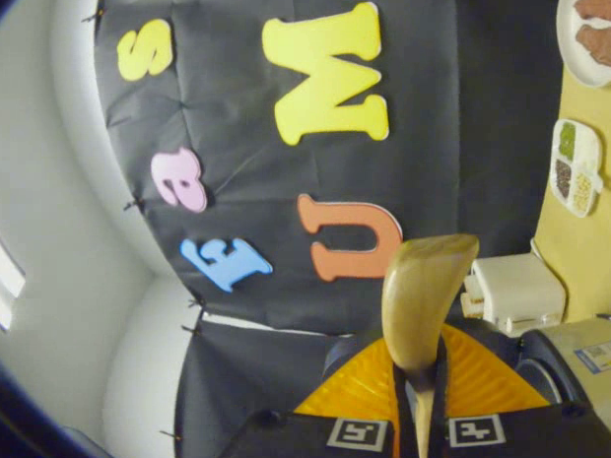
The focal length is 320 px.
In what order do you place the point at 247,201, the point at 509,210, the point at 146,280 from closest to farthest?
the point at 509,210, the point at 247,201, the point at 146,280

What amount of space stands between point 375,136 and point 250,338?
988mm

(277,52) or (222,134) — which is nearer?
(277,52)

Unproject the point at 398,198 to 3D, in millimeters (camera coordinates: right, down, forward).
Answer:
(235, -88, 779)

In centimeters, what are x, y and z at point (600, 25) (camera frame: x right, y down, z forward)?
(37.4, -32.6, 20.0)

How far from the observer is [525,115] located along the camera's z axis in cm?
52.8

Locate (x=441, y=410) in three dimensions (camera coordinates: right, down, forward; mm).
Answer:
(33, 60, 71)

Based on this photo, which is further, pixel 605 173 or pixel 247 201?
pixel 247 201

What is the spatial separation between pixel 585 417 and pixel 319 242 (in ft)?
3.018

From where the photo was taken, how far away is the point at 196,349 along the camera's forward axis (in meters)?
1.264

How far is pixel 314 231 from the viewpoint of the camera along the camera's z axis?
3.093 feet

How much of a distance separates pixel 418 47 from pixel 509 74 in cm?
21.1

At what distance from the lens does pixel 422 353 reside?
0.099 metres

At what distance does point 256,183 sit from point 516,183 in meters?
0.710

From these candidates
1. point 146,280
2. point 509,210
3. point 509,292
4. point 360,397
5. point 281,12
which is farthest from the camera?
point 146,280

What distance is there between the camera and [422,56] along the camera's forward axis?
54.8 cm

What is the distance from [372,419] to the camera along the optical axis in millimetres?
73

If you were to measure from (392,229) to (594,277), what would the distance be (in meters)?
0.542

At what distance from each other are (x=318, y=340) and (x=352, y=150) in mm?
766

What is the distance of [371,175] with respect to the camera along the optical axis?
2.545 feet

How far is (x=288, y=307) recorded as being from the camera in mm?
1168

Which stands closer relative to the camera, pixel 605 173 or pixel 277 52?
pixel 605 173

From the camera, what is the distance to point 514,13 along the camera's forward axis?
397mm
